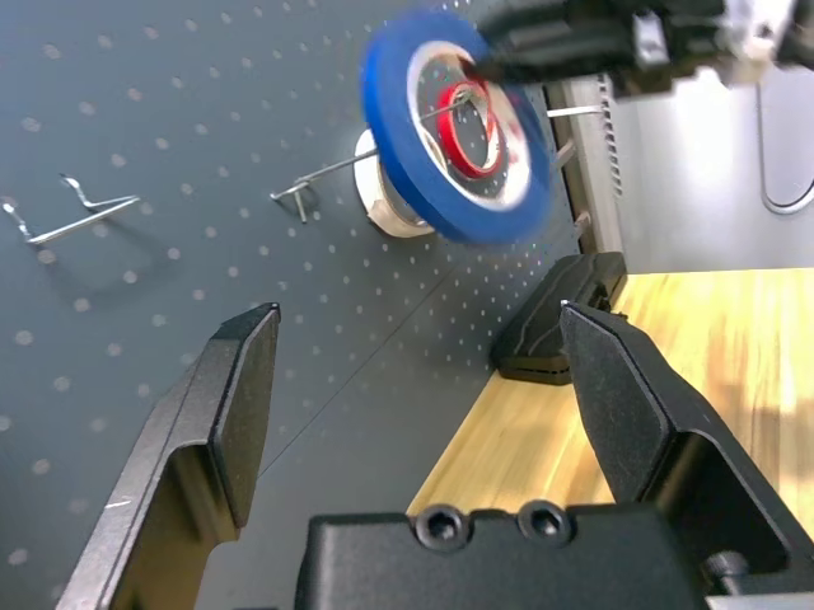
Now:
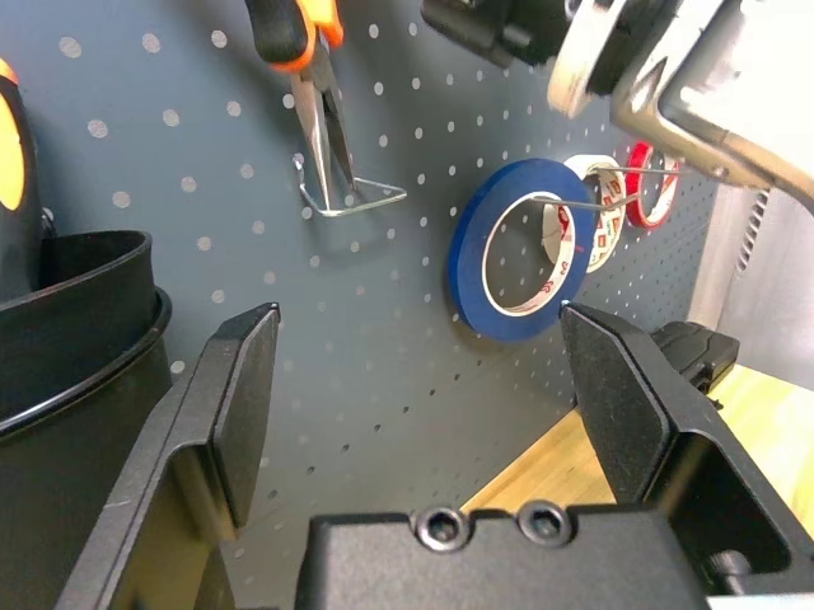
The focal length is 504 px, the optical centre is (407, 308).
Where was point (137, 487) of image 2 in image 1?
on the gripper
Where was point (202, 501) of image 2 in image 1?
on the gripper
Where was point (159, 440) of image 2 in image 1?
on the gripper
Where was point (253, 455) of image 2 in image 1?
on the gripper
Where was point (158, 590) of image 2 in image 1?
on the gripper
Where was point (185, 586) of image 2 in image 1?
on the gripper
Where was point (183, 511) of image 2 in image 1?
on the gripper
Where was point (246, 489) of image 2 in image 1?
on the gripper
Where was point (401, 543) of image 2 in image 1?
on the gripper
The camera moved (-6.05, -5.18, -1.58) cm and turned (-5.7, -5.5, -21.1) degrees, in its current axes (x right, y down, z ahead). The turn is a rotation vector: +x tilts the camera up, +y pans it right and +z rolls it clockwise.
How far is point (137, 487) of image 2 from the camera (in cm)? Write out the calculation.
In image 1: it moves with the camera, so can't triangulate
Depth ≈ 6.9 cm
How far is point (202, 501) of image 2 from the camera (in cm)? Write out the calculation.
In image 1: it moves with the camera, so can't triangulate
Depth ≈ 8.3 cm
